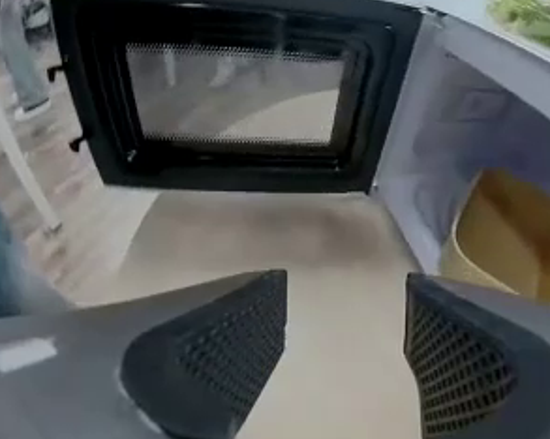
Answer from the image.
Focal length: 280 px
Prompt: Of the point at (x=171, y=214) and the black-framed door located at (x=228, y=105), which has the smaller depth?
Response: The black-framed door located at (x=228, y=105)

Prompt: Estimate the distance that separates the black-framed door located at (x=228, y=105) and the point at (x=359, y=276).
Response: ~23.6 centimetres

Prompt: which one is more distant the point at (x=333, y=304) or the point at (x=387, y=45)
Response: The point at (x=333, y=304)

Prompt: Distance of the point at (x=184, y=143) from the lens?
Response: ~33.4 centimetres

Prompt: How far from the camera would you say the point at (x=321, y=38) is?
Response: ~21.9 centimetres

